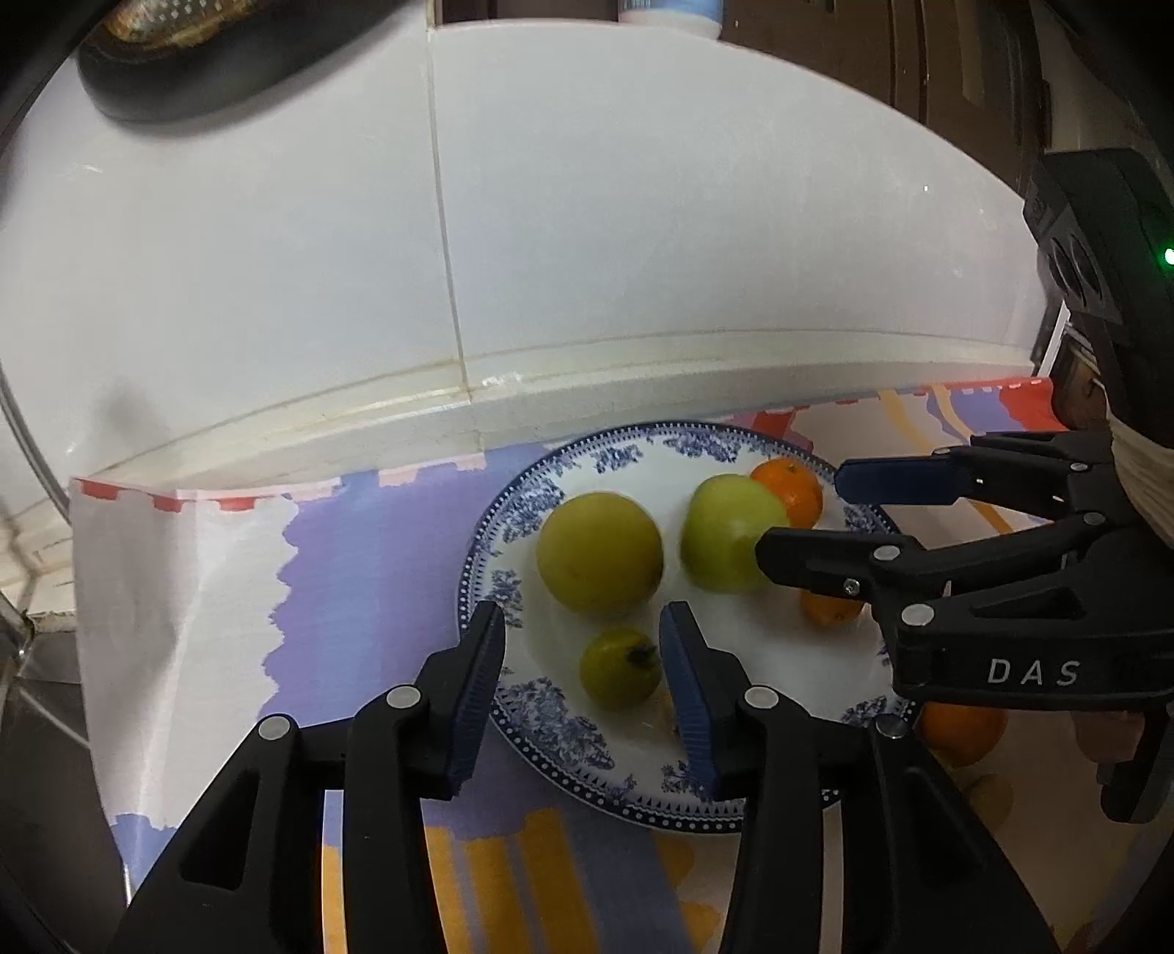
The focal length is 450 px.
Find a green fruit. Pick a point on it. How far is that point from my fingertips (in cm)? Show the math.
Where the fingertips would meet: pixel (580, 616), depth ≈ 13.1 cm
Green fruit: pixel (731, 508), depth ≈ 16.9 cm
Ahead = object depth - fingertip depth = 16.9 - 13.1 = 3.8 cm
Right of the fingertips ≈ 5.9 cm
Down from the fingertips ≈ -3.1 cm
Straight-line distance = √(ahead² + right² + down²) = √(3.8² + 5.9² + (-3.1)²) = 7.7 cm
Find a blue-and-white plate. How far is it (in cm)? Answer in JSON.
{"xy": [625, 763], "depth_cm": 13.0}
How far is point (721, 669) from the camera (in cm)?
8.9
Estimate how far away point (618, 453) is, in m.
0.250
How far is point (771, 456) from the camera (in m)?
0.245
